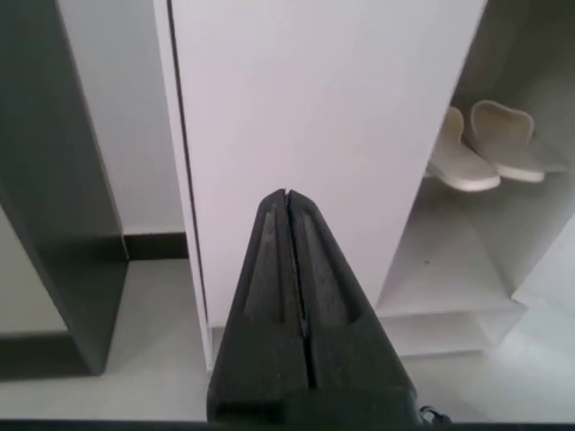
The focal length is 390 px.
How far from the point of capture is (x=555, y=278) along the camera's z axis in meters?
0.58

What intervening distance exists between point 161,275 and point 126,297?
0.260 feet

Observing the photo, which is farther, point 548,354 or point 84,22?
point 548,354

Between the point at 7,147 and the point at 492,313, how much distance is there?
2.463 feet

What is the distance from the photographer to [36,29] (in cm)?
44.8

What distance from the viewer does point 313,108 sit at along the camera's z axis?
36.4 centimetres

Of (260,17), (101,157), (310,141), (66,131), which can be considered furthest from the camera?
(101,157)

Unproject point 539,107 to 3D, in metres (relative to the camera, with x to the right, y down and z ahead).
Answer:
(0.351, -0.152, 0.591)

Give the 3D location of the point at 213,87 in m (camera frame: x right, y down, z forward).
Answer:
(-0.064, -0.108, 0.336)

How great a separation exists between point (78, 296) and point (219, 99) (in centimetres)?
38.3

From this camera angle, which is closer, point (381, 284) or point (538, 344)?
point (381, 284)

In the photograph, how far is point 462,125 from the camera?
0.57m

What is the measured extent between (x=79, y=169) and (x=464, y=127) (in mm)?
552

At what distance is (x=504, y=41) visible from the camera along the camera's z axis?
64.0 centimetres

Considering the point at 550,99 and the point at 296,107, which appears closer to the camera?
the point at 296,107

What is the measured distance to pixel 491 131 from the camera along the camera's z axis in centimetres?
57.2

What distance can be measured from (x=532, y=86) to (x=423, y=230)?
0.27 metres

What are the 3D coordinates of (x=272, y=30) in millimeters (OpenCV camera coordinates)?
(-13, -145, 313)

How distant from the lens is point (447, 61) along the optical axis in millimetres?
355

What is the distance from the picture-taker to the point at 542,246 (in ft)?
1.89

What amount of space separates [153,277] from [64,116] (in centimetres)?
38.2

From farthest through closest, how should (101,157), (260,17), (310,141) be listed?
(101,157), (310,141), (260,17)

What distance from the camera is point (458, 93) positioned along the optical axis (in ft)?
2.22
